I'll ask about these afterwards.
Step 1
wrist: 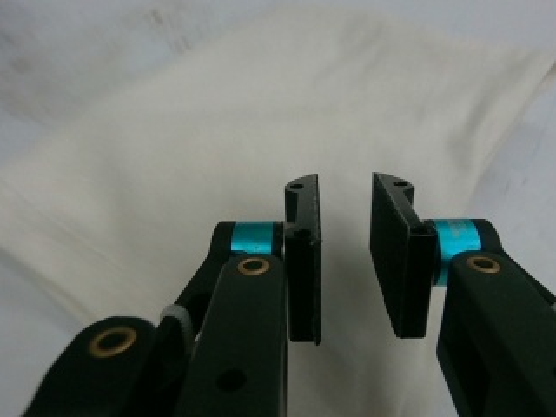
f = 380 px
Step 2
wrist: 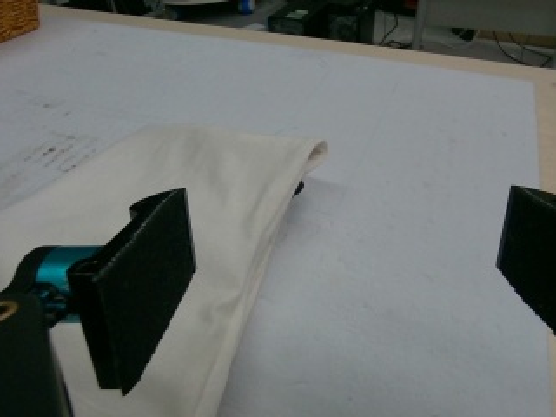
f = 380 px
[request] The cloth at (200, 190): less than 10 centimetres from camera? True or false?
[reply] false
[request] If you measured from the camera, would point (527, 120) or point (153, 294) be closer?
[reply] point (153, 294)
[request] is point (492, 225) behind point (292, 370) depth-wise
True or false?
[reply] true
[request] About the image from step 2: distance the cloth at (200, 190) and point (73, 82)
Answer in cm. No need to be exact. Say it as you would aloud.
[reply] twenty-five centimetres
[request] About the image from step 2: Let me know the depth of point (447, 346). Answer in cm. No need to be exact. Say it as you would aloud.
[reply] seventeen centimetres
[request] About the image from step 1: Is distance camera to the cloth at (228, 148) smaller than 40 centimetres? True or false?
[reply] true
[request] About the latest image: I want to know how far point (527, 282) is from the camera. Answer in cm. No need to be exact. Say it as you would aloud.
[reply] nine centimetres
